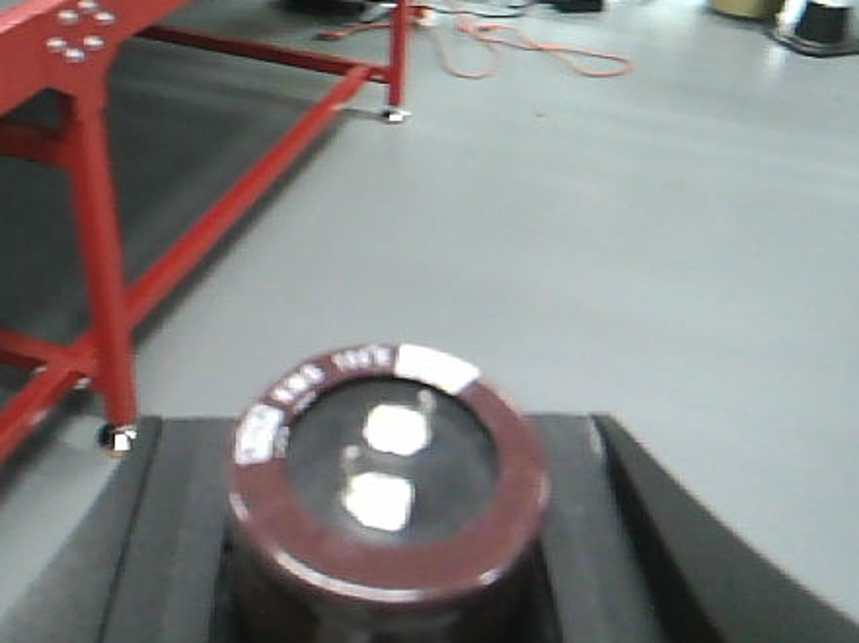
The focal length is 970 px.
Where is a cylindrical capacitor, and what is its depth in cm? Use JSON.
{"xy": [388, 480], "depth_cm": 9.4}
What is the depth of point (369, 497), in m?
0.092
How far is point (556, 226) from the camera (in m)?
2.152
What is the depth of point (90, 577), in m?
0.090
